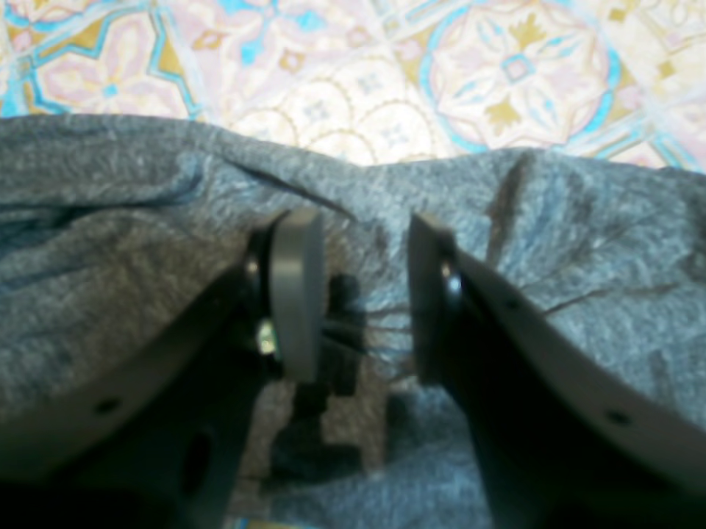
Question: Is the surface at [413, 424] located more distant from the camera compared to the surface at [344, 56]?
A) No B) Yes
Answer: A)

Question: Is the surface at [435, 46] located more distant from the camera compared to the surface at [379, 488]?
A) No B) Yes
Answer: B)

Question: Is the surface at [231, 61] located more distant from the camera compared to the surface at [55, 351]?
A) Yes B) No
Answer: A)

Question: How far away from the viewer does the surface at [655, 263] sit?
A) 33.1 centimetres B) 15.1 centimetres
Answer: B)

